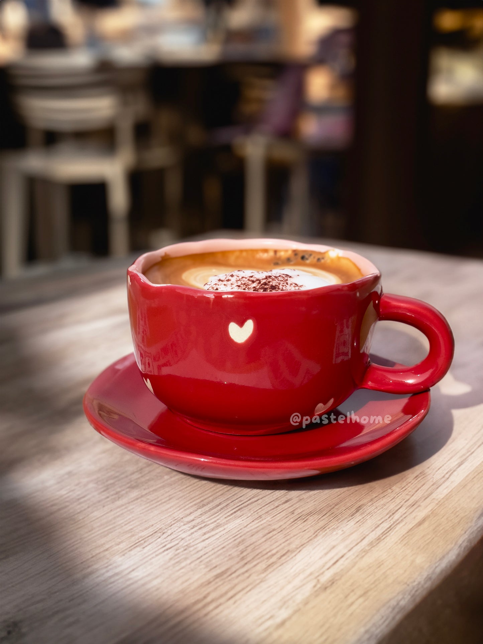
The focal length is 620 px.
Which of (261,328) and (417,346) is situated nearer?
(261,328)

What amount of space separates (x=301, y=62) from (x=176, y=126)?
67 centimetres

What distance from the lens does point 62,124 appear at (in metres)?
2.41

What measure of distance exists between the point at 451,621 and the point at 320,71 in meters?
3.69

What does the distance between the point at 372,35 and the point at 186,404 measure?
7.48 ft

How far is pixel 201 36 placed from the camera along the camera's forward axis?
468cm

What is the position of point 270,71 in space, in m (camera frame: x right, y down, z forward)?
(0.15, -1.31, 3.25)

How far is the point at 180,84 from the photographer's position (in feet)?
9.95

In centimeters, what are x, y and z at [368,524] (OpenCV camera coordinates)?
(6, 10, 32)

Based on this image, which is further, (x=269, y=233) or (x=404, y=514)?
(x=269, y=233)

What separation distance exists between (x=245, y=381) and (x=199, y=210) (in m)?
3.13

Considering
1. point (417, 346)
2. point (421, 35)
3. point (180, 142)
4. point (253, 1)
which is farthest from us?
point (253, 1)

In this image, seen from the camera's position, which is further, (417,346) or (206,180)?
(206,180)

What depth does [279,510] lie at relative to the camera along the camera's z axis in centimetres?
33

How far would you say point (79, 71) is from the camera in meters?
2.31

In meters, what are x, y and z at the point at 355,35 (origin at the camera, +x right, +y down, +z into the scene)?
(0.43, -1.07, 2.34)

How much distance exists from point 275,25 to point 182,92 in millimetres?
2091

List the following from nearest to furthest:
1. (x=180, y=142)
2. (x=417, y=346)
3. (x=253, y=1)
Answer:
(x=417, y=346) → (x=180, y=142) → (x=253, y=1)

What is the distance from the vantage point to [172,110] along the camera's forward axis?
3066 millimetres

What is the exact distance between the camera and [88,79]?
7.66ft

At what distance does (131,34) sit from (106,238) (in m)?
2.71

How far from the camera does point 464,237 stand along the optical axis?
3.20 metres

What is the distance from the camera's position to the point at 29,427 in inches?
16.9
